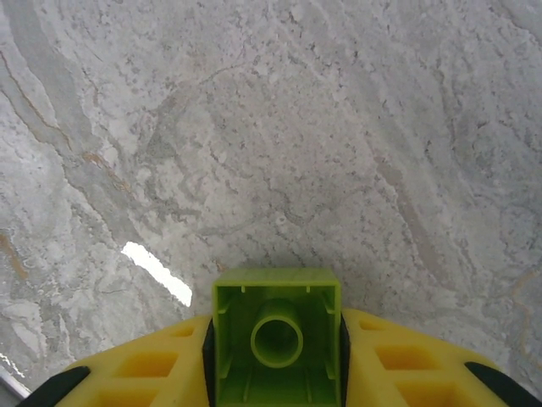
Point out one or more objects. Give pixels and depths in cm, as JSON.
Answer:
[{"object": "yellow-green brick", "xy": [276, 348], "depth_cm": 9.2}]

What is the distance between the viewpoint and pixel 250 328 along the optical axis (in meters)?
0.095

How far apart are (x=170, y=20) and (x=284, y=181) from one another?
2.56 inches

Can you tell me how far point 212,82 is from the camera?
0.107 m

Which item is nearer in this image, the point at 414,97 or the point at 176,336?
the point at 176,336

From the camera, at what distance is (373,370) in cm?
6.2

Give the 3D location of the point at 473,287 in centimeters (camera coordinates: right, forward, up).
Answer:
(6.2, 10.1, -2.6)

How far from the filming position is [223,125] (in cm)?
10.6

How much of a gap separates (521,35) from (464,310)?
0.087 metres

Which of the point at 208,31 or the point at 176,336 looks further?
the point at 208,31

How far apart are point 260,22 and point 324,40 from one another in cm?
2.2

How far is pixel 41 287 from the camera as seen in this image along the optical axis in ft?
0.358

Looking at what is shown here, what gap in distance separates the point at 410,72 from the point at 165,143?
81 millimetres

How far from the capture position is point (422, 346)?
0.070 meters

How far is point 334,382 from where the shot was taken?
84 millimetres

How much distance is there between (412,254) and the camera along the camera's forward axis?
0.336 feet

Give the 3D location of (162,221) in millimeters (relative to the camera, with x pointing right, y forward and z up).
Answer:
(-36, 107, -6)
